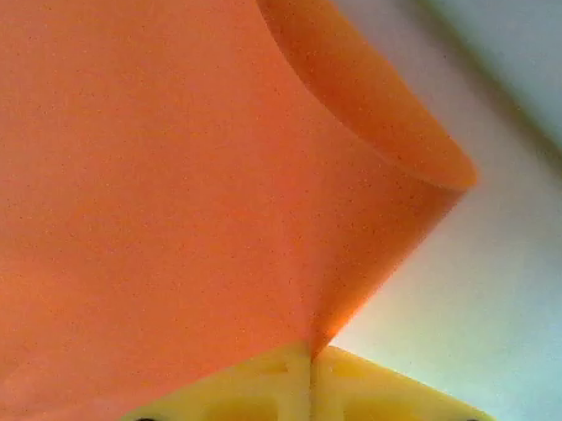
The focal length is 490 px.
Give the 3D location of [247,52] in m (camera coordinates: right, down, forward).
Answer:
(-0.006, -0.026, 0.080)

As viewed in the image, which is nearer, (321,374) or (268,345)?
(321,374)

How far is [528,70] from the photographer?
64 millimetres

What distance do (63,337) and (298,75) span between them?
11.1 cm

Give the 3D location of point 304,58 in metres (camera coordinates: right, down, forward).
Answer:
(0.004, -0.024, 0.076)

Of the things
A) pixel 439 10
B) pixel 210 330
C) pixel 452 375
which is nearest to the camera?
pixel 439 10

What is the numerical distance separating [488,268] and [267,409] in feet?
0.14

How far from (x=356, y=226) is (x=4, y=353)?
13.6cm

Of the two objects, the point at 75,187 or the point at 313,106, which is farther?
the point at 75,187

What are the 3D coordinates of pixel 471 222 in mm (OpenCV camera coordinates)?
(30, 2, 75)

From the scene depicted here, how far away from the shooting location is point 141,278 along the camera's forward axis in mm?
118

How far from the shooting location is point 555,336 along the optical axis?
0.08 metres

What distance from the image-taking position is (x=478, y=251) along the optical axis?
0.254 feet

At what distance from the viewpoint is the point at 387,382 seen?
75 millimetres

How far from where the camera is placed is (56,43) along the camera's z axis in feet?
0.31

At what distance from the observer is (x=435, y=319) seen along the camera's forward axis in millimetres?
89

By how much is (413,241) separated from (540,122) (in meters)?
0.03

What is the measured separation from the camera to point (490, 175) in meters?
0.07

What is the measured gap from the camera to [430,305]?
0.09m

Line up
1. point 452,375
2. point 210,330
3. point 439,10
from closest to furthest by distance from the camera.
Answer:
point 439,10 < point 452,375 < point 210,330

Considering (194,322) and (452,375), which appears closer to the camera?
(452,375)

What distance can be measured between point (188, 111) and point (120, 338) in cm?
7.2
